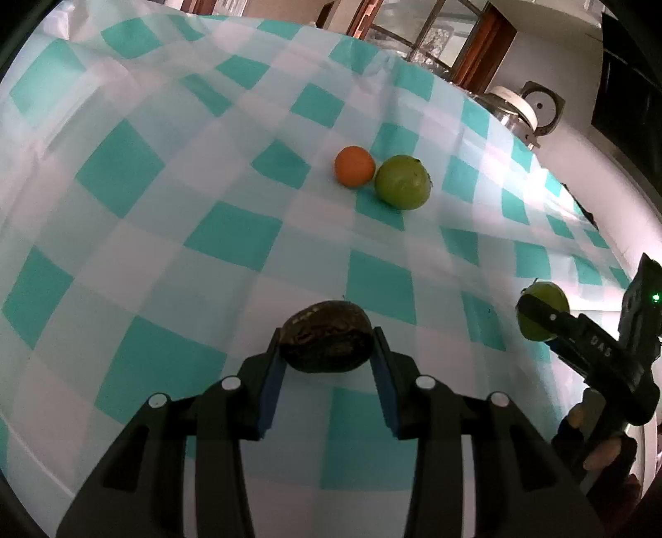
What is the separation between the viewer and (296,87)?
254mm

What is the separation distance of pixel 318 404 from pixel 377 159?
0.939ft

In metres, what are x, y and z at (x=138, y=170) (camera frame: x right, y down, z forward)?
(-0.142, -0.076, 0.139)

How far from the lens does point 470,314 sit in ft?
0.661

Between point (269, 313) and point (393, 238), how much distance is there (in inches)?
5.61

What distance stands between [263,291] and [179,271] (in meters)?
0.053

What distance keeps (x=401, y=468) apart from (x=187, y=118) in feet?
0.892

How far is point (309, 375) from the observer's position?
0.401ft

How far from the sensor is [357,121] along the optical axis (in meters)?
0.285

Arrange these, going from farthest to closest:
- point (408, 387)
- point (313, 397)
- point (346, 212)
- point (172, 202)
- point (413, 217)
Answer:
point (413, 217)
point (346, 212)
point (172, 202)
point (313, 397)
point (408, 387)

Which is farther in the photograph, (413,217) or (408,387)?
(413,217)

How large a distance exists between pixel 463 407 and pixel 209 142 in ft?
0.765

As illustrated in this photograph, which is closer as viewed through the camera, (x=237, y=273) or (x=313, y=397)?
(x=313, y=397)

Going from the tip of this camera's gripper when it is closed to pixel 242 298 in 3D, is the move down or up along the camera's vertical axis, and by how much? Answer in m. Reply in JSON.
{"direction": "up", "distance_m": 0.021}

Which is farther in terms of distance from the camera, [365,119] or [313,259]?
[365,119]

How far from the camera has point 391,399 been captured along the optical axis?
73mm

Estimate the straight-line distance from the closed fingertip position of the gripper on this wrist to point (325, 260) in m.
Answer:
0.067

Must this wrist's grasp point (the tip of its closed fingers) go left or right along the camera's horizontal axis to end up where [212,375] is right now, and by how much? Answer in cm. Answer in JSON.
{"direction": "left", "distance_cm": 5.5}

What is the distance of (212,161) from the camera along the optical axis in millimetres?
184

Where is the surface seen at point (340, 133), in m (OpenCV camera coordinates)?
(0.012, -0.169, 0.278)

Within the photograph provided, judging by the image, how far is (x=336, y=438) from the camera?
0.343ft

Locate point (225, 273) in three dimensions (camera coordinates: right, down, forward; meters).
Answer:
(-0.062, 0.000, 0.143)

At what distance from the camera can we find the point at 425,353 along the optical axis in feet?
0.516

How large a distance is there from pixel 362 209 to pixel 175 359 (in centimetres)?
20.8

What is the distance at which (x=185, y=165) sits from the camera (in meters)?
0.167

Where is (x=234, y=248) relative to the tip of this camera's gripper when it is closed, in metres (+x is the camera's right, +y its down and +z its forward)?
(-0.062, -0.051, 0.028)

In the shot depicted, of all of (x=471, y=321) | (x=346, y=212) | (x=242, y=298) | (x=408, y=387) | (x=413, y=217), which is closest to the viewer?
(x=408, y=387)
